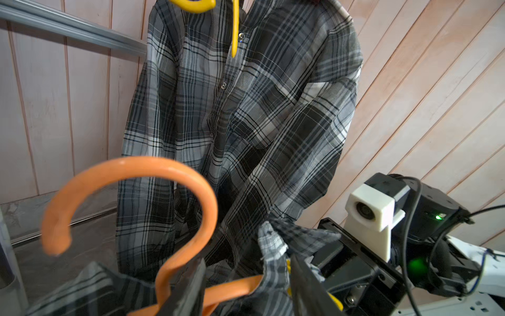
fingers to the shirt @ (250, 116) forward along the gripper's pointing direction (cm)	26.6
